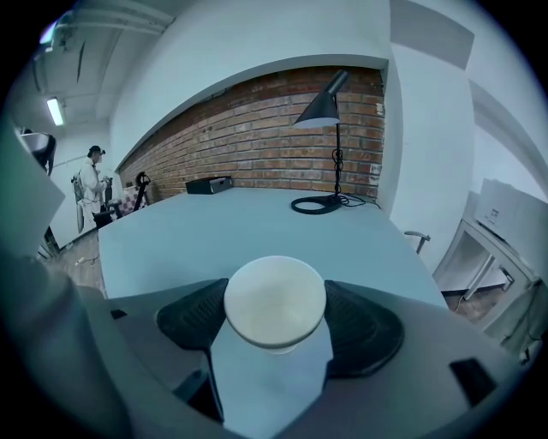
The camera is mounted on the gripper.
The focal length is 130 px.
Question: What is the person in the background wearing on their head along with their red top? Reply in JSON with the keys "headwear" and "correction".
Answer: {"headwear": "a dark cap", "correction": "The person's top is white, not red."}

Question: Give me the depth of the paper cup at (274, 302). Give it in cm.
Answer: 7.6 cm or so.

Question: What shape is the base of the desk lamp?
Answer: The base of the lamp is a round ring.

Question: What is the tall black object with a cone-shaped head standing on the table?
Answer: It is a desk lamp.

